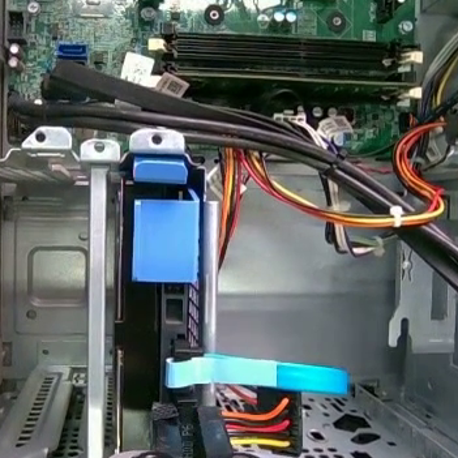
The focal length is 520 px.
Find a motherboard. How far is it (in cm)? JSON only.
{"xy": [277, 7], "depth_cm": 30.6}
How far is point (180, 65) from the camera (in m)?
0.297
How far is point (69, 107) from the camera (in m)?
0.243
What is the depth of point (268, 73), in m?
0.297
